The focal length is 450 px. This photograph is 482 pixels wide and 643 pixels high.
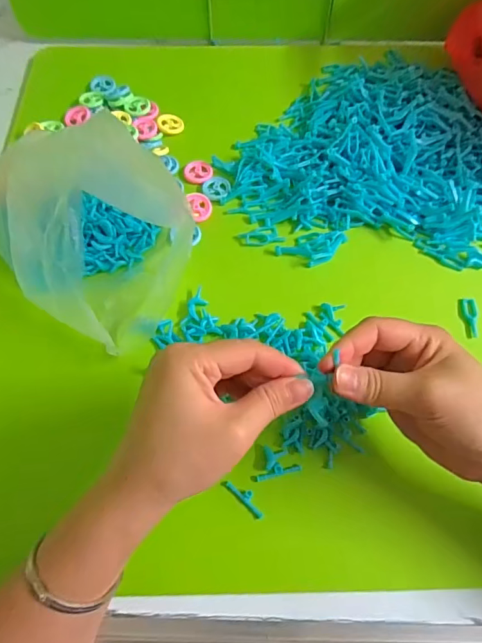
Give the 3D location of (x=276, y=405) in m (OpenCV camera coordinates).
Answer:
(0.021, 0.049, 0.263)

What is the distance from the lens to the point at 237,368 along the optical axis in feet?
0.854

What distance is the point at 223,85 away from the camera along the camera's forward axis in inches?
22.63

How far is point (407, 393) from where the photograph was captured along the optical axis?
0.261 metres

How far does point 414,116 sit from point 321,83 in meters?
0.124

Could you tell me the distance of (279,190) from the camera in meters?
0.446

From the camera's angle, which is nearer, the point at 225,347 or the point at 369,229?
the point at 225,347

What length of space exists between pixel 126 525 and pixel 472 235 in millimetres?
380

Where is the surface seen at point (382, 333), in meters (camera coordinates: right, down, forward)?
(0.088, 0.007, 0.281)

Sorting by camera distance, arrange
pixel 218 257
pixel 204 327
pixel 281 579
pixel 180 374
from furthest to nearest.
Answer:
1. pixel 218 257
2. pixel 204 327
3. pixel 281 579
4. pixel 180 374

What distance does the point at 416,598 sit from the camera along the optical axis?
0.992 feet

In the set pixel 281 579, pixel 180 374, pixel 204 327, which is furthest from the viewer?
pixel 204 327

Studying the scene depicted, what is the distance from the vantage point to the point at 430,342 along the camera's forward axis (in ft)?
0.919

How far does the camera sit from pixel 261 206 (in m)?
0.443

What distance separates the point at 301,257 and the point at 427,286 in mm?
119

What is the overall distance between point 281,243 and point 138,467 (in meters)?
0.260

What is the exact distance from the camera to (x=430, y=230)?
425mm

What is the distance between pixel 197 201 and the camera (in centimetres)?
43.6

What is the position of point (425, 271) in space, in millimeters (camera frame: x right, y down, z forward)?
(172, -47, 419)

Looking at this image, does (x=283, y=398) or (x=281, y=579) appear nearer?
(x=283, y=398)

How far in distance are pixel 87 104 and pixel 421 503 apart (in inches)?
19.68

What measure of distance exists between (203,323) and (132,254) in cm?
9.7

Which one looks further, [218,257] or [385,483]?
[218,257]
